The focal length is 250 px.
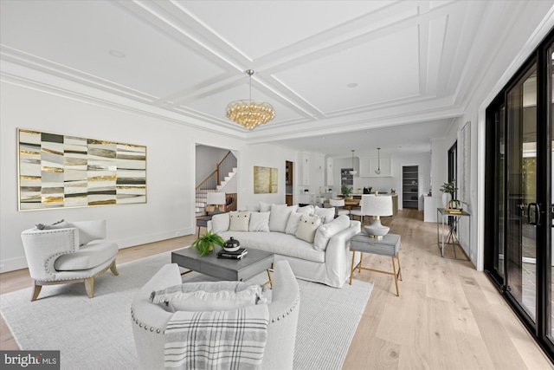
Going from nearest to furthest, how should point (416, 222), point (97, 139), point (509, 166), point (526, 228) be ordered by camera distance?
1. point (526, 228)
2. point (509, 166)
3. point (97, 139)
4. point (416, 222)

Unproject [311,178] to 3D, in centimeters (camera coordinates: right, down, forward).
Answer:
(144, -26, 1033)

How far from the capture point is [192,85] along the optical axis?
392 centimetres

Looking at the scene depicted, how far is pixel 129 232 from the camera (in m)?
4.71

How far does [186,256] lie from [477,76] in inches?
167

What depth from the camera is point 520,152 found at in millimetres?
2375

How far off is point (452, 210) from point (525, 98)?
243 centimetres

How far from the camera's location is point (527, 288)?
232 centimetres

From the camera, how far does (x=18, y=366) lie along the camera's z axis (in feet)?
5.24

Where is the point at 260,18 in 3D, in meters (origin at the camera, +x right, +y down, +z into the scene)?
(-0.16, -1.57, 2.32)

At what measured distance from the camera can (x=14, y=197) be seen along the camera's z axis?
11.3ft

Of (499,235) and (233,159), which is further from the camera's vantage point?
(233,159)

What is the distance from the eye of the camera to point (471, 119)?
12.5 feet

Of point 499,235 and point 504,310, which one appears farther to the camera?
point 499,235

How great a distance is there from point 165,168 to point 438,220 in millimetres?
6949

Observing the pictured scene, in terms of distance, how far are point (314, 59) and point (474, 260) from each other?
11.9 feet

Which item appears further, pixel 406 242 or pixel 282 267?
pixel 406 242

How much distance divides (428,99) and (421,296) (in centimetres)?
342

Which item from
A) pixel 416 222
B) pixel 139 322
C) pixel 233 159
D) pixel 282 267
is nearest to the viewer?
pixel 139 322

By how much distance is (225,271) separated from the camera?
2.44m

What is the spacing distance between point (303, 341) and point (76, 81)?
15.1 ft

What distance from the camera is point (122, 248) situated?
15.0ft

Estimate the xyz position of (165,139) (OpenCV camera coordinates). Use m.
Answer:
(-2.39, -0.99, 5.28)
